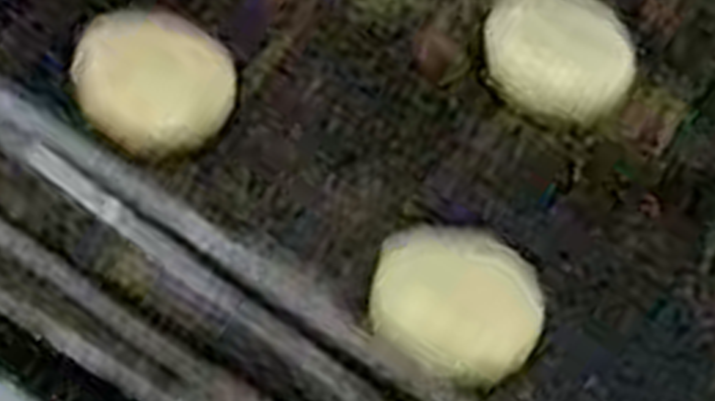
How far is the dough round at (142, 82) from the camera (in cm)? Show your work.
Edge pixels: (69, 80), (237, 80)
Real size ≈ 6.0 cm
Apparent size = 237 − 69 = 168 px
Focal length ≈ 1630 px
Distance from the camera = focal length × real size / apparent size = 1630 × 6.0 / 168 = 58.2 cm
